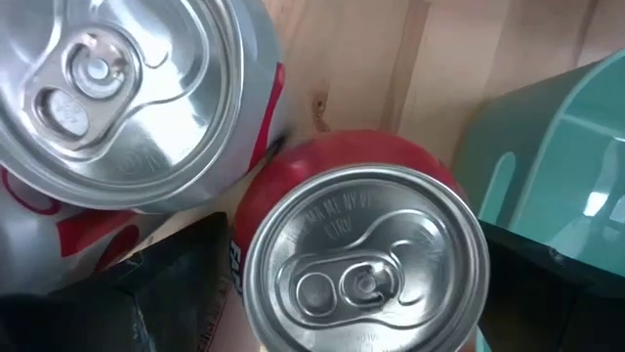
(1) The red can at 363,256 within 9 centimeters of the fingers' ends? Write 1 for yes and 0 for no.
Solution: 1
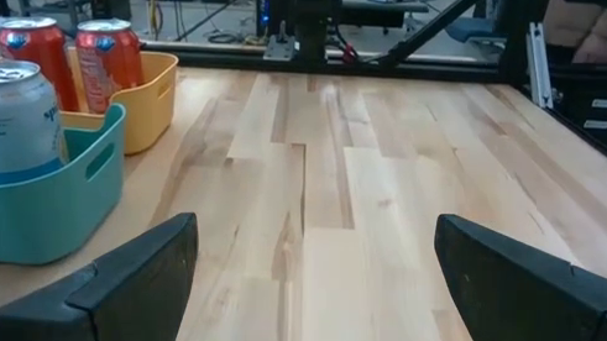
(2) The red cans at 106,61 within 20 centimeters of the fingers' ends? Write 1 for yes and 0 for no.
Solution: 0
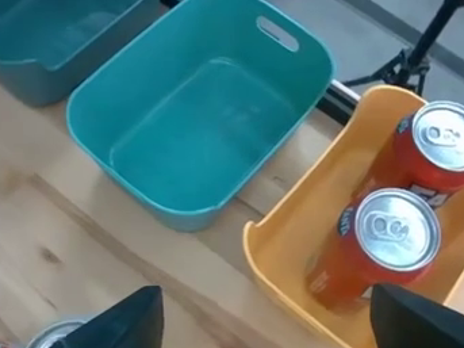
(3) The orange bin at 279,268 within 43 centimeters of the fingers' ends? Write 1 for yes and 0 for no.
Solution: 1
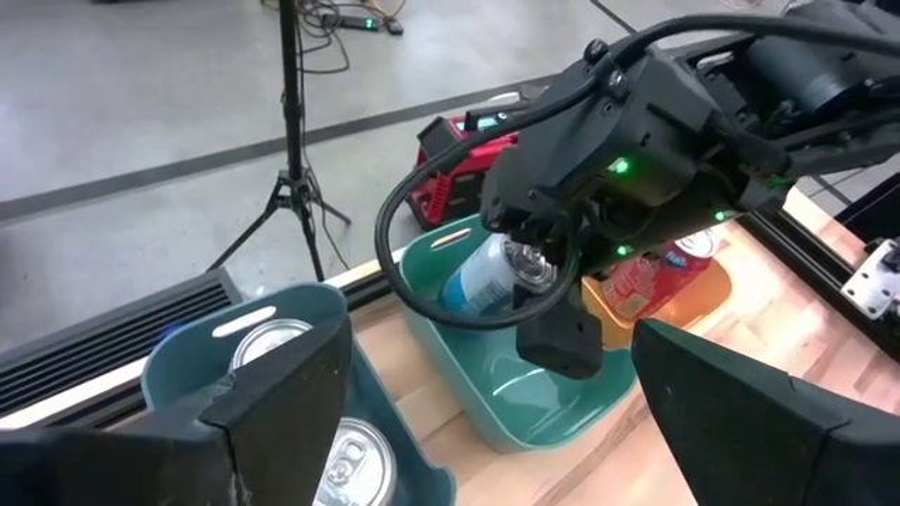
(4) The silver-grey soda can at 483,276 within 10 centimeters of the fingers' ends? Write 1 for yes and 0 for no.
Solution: 0
